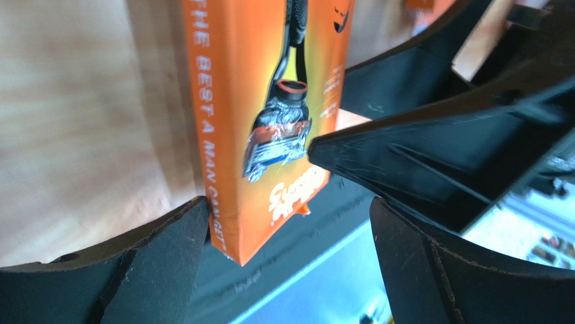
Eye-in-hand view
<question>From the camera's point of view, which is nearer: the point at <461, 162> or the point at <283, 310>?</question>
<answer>The point at <461, 162>, it seems.</answer>
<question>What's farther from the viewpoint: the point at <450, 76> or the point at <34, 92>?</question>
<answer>The point at <450, 76> is more distant.</answer>
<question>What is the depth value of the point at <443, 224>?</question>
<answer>Close to 136 millimetres.</answer>
